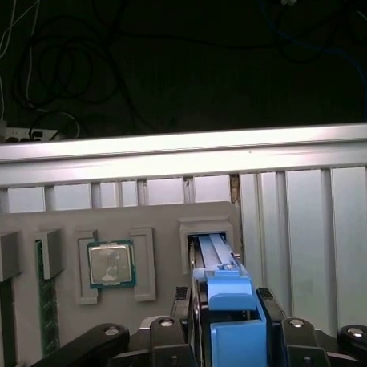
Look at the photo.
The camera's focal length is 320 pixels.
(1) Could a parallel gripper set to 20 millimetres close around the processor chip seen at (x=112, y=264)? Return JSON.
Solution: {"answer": false}
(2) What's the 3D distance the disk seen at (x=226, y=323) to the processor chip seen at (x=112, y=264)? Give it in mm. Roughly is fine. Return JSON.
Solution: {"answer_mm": 160}
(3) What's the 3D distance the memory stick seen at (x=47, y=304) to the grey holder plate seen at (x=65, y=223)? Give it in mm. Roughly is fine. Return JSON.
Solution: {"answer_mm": 65}
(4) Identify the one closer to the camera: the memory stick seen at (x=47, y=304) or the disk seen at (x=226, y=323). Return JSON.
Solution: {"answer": "disk"}
